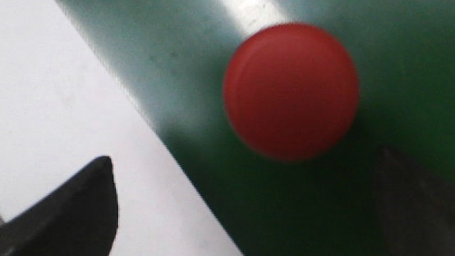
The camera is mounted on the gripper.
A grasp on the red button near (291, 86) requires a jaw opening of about 3.9 centimeters.
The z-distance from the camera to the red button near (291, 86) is 11.4 centimeters.
